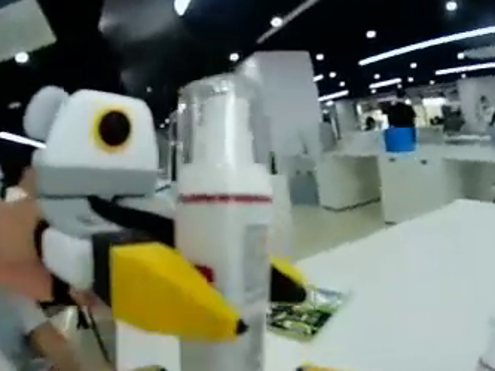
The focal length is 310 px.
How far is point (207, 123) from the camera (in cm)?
10.0
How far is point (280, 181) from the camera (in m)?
2.21
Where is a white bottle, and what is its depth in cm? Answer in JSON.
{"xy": [225, 190], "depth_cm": 9.7}
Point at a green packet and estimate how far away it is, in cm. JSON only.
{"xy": [301, 322], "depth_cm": 46.8}
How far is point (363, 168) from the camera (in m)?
3.70
